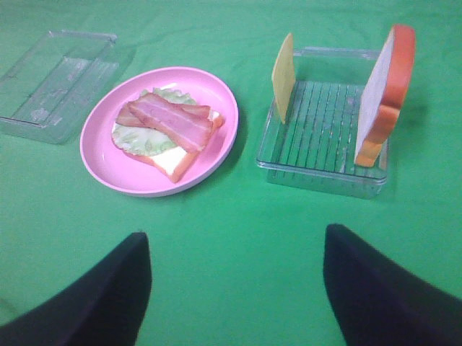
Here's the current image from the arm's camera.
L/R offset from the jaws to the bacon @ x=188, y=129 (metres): left: 0.045
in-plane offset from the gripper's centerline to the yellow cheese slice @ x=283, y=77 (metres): right: 0.072 / up: 0.008
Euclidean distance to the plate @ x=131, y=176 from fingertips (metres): 0.351
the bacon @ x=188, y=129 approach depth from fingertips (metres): 0.327
